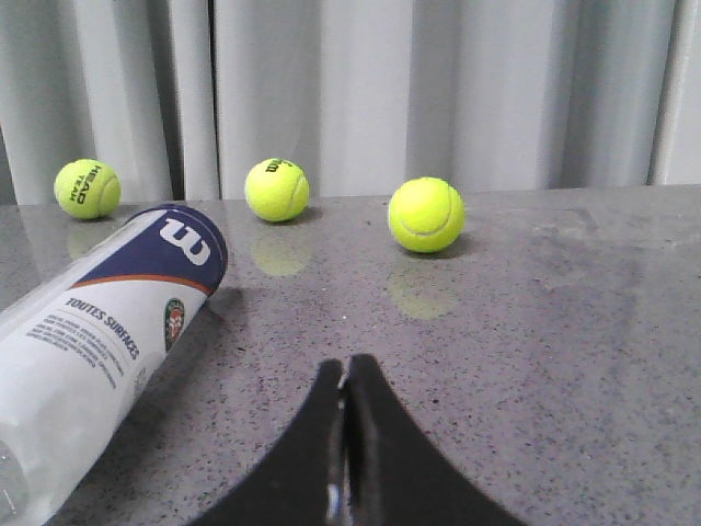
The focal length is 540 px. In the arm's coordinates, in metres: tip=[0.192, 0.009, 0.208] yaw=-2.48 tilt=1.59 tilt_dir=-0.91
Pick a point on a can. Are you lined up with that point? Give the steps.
Can: at (104, 330)
Where the gripper would land, going straight down: below the picture
Gap right in the picture: about -0.115 m
Gap up in the picture: about 0.114 m
Picture right, in the arm's axes = (cos(yaw), sin(yaw)) = (cos(-2.48), sin(-2.48)) = (-0.789, -0.614)
Picture up, in the arm's axes = (-sin(yaw), cos(yaw)) = (0.614, -0.789)
Move = gap right * picture right + gap up * picture up = -0.115 * (-0.789, -0.614) + 0.114 * (0.614, -0.789) = (0.161, -0.019) m
Target = tip + move = (0.192, 0.009) + (0.161, -0.019) = (0.353, -0.010) m
Distance to move = sqrt(0.161^2 + (-0.019)^2) = 0.162 m
Lined up (within 0.02 m)? 0.162 >= 0.02, so no
